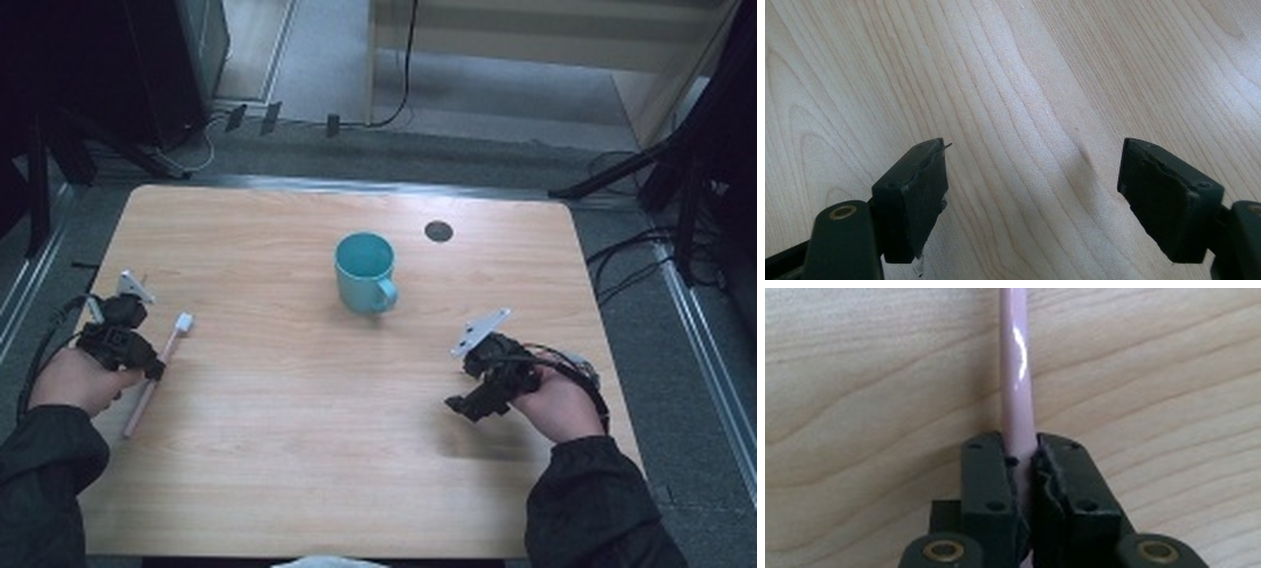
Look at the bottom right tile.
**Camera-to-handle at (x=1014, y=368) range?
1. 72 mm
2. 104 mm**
2. 104 mm

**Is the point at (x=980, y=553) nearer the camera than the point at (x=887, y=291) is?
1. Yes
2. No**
1. Yes

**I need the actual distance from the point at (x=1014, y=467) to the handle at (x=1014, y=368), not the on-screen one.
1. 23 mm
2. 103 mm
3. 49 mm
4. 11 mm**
1. 23 mm

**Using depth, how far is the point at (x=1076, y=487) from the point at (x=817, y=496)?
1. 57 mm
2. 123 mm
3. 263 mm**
1. 57 mm

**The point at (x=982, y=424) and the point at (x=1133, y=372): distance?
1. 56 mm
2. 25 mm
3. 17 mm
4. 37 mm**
4. 37 mm

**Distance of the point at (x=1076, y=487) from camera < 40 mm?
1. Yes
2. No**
2. No

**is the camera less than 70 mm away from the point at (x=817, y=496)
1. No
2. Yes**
1. No

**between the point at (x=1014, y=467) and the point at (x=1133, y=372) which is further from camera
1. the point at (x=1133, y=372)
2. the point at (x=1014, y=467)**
1. the point at (x=1133, y=372)

